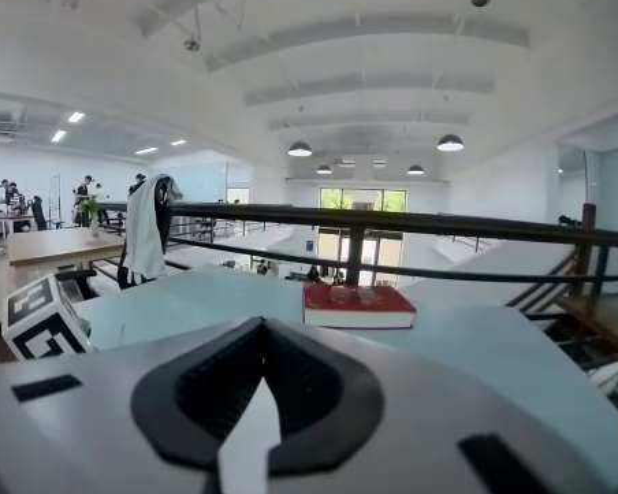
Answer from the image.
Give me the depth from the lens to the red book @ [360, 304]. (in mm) 533 mm
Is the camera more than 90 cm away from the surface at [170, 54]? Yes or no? yes
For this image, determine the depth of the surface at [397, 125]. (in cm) 481.3 cm
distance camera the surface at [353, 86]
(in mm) 3437 mm
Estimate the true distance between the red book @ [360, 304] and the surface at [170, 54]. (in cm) 412.7 cm
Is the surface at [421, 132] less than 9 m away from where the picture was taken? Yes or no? yes
